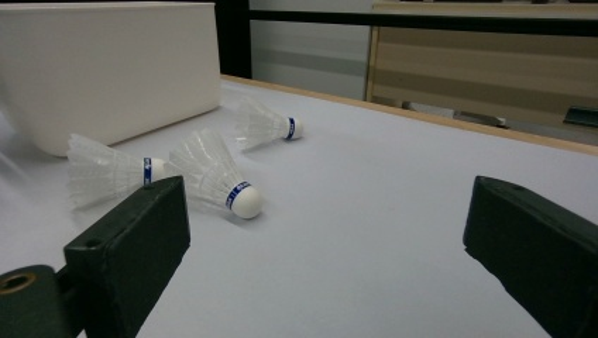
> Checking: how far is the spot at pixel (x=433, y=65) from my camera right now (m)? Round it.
~1.36m
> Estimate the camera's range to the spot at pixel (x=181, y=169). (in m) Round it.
~0.26m
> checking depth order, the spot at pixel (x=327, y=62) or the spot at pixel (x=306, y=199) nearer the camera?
the spot at pixel (x=306, y=199)
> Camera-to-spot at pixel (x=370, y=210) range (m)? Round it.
~0.26m
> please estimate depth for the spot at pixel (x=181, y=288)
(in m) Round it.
~0.19m
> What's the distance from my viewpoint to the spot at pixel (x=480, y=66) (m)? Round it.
~1.26m
